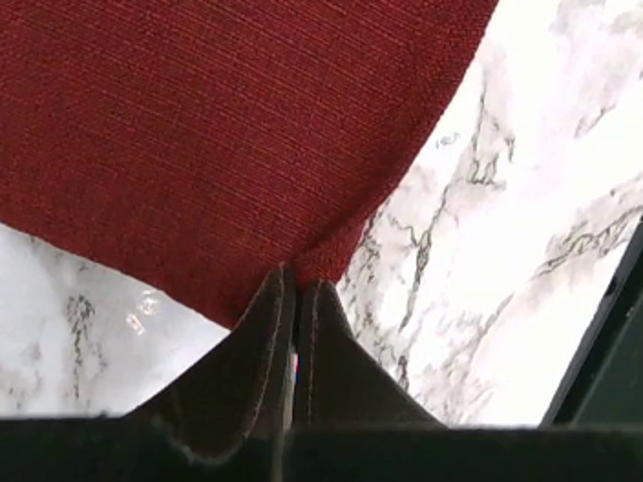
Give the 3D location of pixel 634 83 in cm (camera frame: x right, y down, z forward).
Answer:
(9.5, -4.8, 21.2)

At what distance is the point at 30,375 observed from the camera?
185mm

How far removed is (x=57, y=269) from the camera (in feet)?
0.573

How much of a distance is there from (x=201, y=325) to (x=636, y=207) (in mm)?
147

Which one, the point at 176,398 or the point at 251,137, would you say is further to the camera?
the point at 251,137

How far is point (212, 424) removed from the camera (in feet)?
0.250

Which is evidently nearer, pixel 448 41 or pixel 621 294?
pixel 448 41

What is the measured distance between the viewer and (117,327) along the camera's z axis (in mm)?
188

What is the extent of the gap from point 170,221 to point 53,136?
0.032m

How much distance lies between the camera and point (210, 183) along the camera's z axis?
0.534ft

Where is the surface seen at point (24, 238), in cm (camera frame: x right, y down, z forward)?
(-6.9, -0.1, 16.9)

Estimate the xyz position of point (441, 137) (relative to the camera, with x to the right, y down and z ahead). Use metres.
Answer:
(0.033, -0.029, 0.196)

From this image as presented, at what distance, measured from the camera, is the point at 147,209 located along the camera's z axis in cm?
16.4

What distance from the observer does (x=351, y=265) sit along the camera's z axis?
0.205 metres

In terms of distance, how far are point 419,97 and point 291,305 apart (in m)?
0.068

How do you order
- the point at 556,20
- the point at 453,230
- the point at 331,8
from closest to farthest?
the point at 331,8, the point at 556,20, the point at 453,230

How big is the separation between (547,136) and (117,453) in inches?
7.62

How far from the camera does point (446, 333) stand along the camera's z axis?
0.230 metres

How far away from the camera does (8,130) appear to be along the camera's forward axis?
0.150 m

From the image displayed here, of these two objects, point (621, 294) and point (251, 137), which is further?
point (621, 294)

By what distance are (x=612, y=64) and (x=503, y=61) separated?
0.127 ft

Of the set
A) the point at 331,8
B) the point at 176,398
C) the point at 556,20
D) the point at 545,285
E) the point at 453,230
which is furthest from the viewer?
the point at 545,285

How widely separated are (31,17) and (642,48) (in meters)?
0.167
